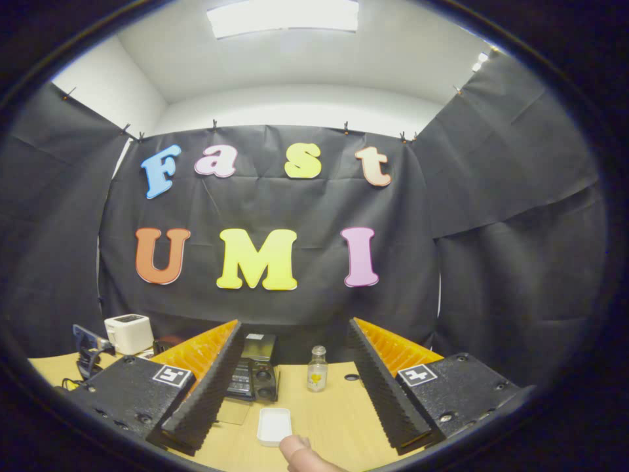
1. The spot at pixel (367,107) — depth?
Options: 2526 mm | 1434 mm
1434 mm
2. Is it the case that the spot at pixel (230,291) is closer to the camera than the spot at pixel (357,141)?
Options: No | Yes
Yes
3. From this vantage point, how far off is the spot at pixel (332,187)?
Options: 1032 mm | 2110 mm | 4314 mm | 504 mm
1032 mm
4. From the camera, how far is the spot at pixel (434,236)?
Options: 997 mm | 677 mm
997 mm
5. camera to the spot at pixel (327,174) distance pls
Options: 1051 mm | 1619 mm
1051 mm
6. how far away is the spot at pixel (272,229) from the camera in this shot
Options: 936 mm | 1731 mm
936 mm
